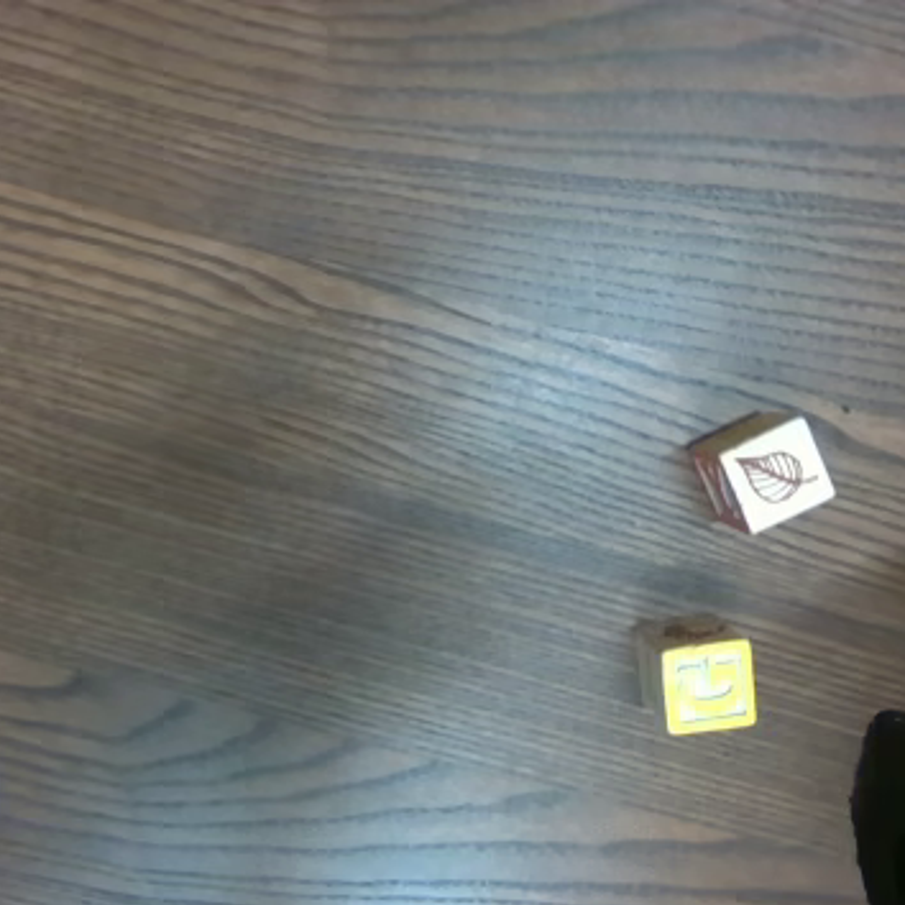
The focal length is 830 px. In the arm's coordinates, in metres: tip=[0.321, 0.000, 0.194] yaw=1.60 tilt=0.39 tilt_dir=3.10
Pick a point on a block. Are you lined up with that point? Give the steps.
Block: at (758, 461)
Spot straight below the gripper: (394, 520)
Offset right in the picture ≈ 0.117 m
Offset up in the picture ≈ 0.025 m
Picture right, in the arm's axes = (cos(yaw), sin(yaw)) = (cos(1.60), sin(1.60)) = (-0.029, 1.000)
Picture up, in the arm's axes = (-sin(yaw), cos(yaw)) = (-1.000, -0.029)
Move = offset right × picture right + offset up × picture up = 0.117 × (-0.029, 1.000) + 0.025 × (-1.000, -0.029) = (-0.028, 0.116) m
Goal = tip + move = (0.321, 0.000) + (-0.028, 0.116) = (0.293, 0.116) m
Distance to move = √((-0.028)² + 0.116²) = 0.119 m
Lined up (within 0.02 m)? 0.119 ≥ 0.02, so no
